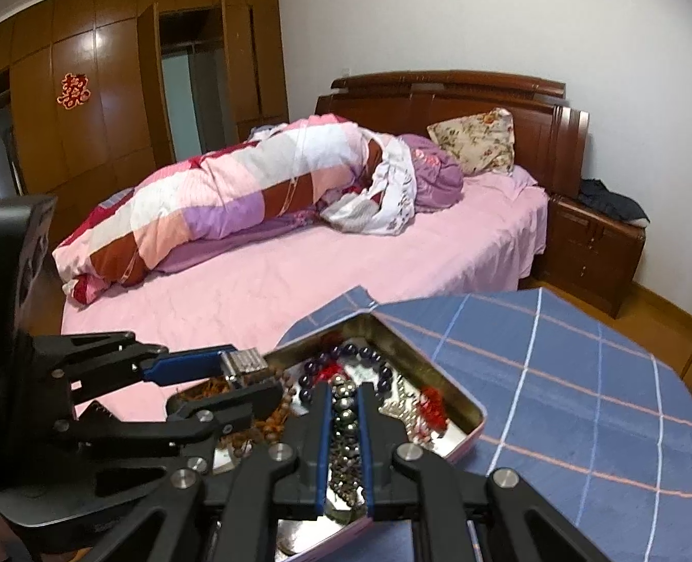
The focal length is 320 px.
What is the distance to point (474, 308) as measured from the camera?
1.122ft

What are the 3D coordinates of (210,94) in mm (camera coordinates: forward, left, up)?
(2499, 1301, 1880)

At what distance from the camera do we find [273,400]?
5.71 inches

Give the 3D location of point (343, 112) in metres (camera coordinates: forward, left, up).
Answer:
(2.162, 0.014, 1.297)

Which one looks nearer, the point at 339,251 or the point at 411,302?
the point at 411,302

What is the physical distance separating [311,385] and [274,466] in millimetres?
197

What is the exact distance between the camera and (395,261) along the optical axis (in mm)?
766

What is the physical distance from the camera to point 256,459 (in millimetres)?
69

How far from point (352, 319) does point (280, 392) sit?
0.459 ft

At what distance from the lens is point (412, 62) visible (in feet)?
5.83

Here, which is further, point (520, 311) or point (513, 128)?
point (513, 128)

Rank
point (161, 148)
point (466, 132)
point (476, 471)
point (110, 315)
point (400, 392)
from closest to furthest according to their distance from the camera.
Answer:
point (476, 471), point (400, 392), point (110, 315), point (466, 132), point (161, 148)

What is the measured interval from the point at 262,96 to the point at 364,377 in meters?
3.11

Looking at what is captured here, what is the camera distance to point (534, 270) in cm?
143.9

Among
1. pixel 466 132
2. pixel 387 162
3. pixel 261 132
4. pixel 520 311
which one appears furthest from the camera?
pixel 466 132

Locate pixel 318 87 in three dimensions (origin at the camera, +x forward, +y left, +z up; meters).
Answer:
(2.489, 0.240, 1.779)

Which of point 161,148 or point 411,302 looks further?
point 161,148

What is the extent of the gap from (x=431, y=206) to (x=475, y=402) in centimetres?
94.4

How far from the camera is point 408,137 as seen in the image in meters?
1.20

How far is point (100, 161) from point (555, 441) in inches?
112.29

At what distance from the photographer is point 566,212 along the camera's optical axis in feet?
3.98

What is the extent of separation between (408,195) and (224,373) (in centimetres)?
92.0

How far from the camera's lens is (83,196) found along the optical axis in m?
1.76
